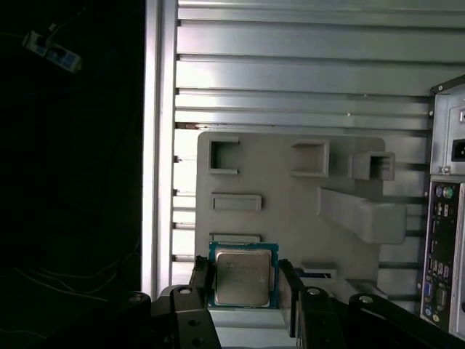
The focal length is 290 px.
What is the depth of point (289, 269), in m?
0.144
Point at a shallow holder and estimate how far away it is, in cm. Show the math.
Position in the image: (370, 165)
Edges: (349, 165), (394, 165)
Apparent size = 394 - 349 = 45 px
True size ~ 4.7 cm
Distance = focal length * true size / apparent size = 290 * 4.7 / 45 = 30.3 cm
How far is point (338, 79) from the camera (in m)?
0.336
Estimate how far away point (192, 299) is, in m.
0.106
